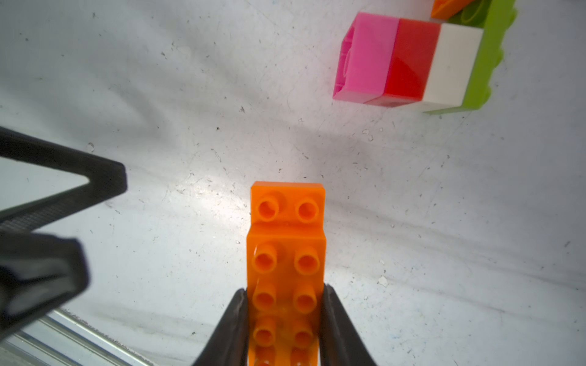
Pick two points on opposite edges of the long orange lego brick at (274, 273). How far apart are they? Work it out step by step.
Physical span ~ 2.9 cm
Edge pixels: (247, 273), (324, 273)
Span in the image = 324 - 247 = 77 px
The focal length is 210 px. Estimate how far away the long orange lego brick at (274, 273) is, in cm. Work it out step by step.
Depth = focal length * physical span / span in the image = 210 * 2.9 / 77 = 7.9 cm
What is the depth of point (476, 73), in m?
0.087
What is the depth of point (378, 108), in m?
0.120
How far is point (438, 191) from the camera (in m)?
0.130
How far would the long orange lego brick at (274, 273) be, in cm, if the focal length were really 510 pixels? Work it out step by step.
Depth = focal length * physical span / span in the image = 510 * 2.9 / 77 = 19.2 cm
